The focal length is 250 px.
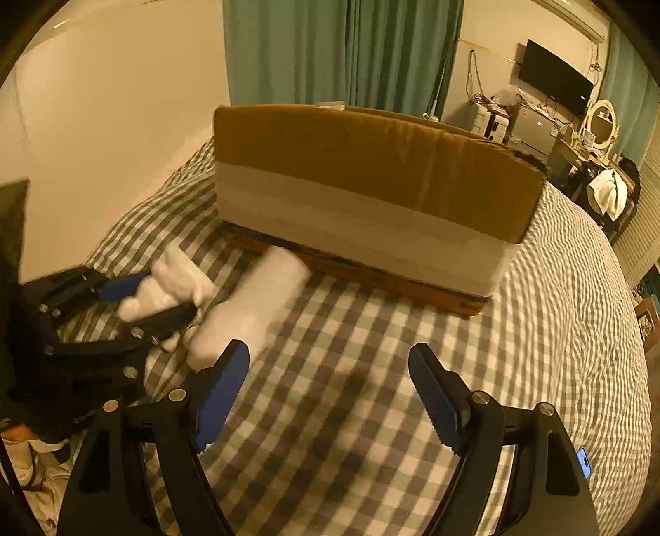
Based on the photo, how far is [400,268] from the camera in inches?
5.87

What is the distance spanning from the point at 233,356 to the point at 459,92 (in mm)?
2474

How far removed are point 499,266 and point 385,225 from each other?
2.81 inches

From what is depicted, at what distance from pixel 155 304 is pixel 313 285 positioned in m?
0.11

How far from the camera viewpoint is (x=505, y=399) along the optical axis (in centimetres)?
12.0

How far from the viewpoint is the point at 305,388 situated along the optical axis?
13.6 centimetres

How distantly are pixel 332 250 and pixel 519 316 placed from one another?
0.530 feet

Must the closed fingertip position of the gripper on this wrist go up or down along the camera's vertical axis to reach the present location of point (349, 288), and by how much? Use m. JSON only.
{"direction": "up", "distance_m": 0.029}

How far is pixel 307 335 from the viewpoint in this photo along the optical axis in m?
0.15

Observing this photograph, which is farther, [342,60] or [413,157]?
[342,60]

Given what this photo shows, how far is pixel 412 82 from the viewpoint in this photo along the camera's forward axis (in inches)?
66.23

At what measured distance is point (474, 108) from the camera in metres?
1.39

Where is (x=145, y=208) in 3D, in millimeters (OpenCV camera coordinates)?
(-194, -72, 211)

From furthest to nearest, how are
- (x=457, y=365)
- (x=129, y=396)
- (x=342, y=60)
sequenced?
(x=342, y=60) → (x=457, y=365) → (x=129, y=396)

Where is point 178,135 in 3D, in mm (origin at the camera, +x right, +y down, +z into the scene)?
(-477, -449, 611)

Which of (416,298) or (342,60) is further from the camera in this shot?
(342,60)

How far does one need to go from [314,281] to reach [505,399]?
0.509ft

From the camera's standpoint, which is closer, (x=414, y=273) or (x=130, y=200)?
(x=414, y=273)

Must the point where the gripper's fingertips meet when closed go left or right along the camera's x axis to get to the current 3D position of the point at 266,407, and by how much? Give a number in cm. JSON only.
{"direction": "left", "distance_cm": 3.7}

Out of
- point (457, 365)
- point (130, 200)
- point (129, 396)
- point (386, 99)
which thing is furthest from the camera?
point (386, 99)

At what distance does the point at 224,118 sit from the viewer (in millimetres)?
124

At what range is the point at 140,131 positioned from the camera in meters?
0.47

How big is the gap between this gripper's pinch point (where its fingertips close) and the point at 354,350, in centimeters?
2.1

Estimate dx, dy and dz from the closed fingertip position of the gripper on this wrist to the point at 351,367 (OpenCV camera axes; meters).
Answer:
(0.012, 0.015, 0.009)

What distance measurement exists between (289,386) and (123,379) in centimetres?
9.3

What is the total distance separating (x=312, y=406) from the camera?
0.419ft

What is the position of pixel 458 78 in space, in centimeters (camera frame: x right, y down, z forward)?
(110.0, -168.7, 146.5)
